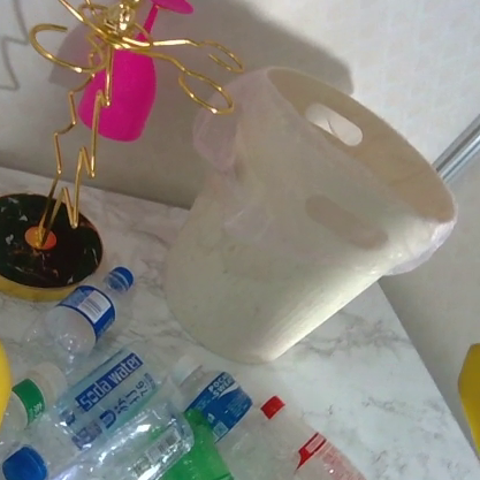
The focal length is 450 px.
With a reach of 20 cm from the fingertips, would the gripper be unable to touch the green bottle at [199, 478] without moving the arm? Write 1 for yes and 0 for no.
1
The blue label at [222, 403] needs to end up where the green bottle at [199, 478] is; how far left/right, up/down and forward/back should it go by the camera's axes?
Left: 1.9 cm; down: 4.2 cm; back: 6.1 cm.
